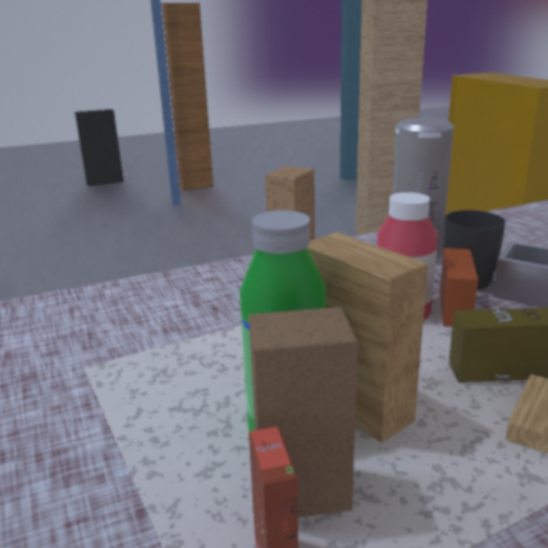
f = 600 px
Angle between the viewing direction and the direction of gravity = 66°
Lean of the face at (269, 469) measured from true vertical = 89°
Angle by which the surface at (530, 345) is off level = 90°
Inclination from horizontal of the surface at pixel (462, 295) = 90°
